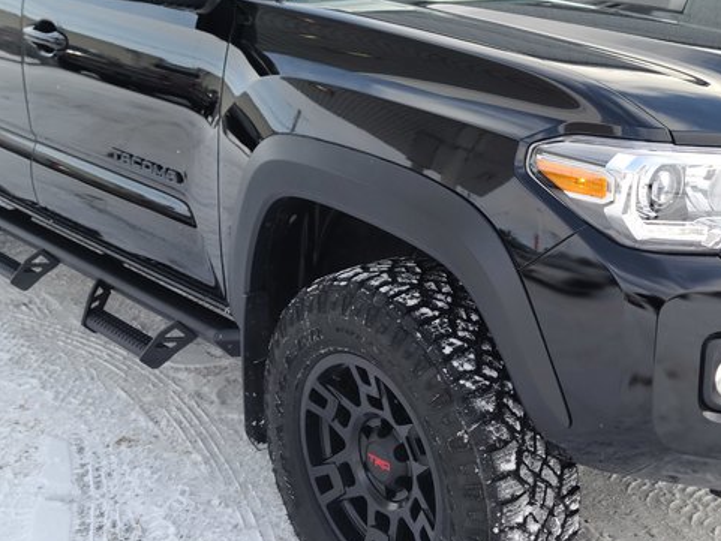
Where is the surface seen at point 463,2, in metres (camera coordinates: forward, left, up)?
(2.73, -0.25, 0.64)

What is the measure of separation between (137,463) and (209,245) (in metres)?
0.81

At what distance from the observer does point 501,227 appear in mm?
2113

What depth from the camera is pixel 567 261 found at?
2.03 metres

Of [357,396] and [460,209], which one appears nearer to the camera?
[460,209]

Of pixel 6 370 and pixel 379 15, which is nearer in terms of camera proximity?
pixel 379 15

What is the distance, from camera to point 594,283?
2011mm

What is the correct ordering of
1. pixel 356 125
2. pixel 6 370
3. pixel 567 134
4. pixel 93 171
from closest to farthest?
pixel 567 134 → pixel 356 125 → pixel 93 171 → pixel 6 370

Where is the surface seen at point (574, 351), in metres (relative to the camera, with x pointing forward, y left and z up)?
(2.07, -0.38, -0.15)

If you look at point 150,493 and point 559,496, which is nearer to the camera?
point 559,496

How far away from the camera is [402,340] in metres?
2.30

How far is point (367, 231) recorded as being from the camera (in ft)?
9.35

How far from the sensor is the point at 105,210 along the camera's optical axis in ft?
11.5

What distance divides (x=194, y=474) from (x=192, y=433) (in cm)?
26

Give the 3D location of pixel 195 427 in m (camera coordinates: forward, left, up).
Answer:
(3.68, 0.50, -0.48)

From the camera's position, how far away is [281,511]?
3183mm

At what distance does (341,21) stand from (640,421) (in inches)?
43.7

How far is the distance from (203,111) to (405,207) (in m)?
0.83

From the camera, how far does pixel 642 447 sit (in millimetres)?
2098

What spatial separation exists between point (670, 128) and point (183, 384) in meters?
2.40

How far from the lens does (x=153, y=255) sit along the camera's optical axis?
3397mm

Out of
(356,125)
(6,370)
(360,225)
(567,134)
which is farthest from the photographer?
(6,370)

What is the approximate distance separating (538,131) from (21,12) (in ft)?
7.15
